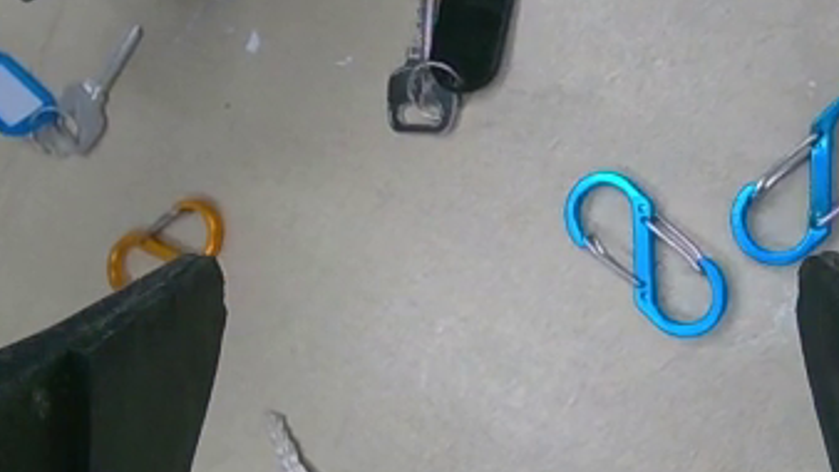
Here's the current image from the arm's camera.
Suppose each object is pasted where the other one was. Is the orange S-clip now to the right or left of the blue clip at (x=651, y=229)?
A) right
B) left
A)
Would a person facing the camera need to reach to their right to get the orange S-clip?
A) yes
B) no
A)
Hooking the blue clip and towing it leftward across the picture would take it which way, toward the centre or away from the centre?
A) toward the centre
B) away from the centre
A)
